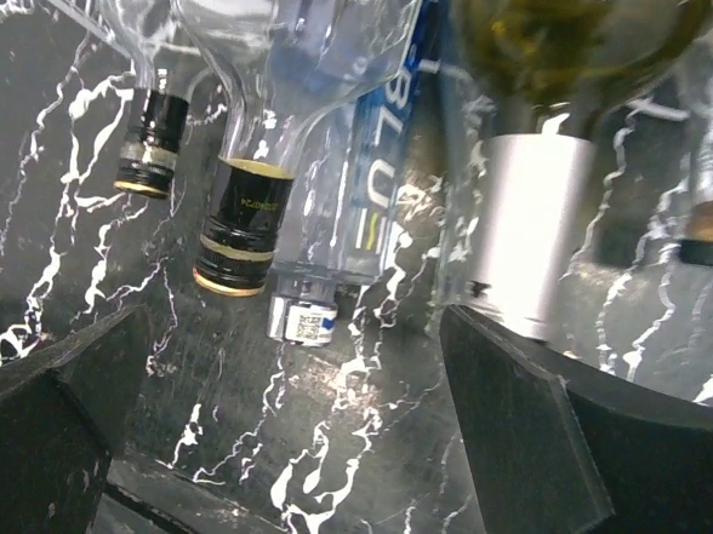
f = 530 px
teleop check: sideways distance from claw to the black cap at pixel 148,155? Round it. Left 7 cm
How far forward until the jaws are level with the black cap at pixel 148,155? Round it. 13 cm
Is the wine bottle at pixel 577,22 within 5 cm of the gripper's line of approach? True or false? False
